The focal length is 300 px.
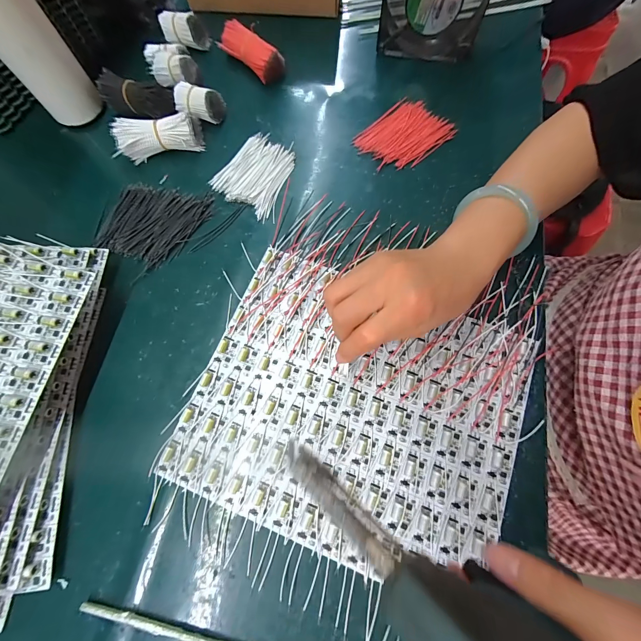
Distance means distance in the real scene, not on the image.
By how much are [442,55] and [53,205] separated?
0.55 m

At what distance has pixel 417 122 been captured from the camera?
36.8 cm

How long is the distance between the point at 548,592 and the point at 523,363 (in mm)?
185

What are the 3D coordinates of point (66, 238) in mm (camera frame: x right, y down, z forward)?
(-337, -108, 397)

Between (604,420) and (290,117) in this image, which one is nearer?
(604,420)

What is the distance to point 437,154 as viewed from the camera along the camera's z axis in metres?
0.36

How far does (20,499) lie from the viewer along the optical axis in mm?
238

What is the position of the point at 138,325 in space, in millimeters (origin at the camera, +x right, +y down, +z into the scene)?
(-186, 5, 305)

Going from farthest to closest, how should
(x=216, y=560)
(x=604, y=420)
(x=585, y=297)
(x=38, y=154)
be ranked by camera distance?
1. (x=38, y=154)
2. (x=585, y=297)
3. (x=216, y=560)
4. (x=604, y=420)

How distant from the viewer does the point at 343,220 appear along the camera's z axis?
33.7 centimetres

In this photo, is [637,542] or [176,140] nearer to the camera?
[637,542]

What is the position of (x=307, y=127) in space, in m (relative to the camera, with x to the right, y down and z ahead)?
(-0.016, -0.240, 0.373)

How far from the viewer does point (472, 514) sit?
0.25 meters

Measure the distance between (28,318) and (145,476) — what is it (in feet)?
0.56

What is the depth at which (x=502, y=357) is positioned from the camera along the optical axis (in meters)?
0.29

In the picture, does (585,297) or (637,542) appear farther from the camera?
(585,297)

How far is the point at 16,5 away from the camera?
0.912 feet

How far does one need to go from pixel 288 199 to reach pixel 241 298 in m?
0.13

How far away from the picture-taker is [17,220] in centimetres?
38.8

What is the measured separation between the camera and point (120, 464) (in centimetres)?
26.8

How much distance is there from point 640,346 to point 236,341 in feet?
1.01

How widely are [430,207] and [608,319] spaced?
0.644 feet

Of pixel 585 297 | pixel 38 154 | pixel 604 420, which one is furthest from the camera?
pixel 38 154
